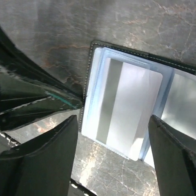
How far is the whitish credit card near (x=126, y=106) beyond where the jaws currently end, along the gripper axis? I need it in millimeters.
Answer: 15 mm more.
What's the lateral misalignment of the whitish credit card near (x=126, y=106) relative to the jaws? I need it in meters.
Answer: 0.012 m to the right or so.
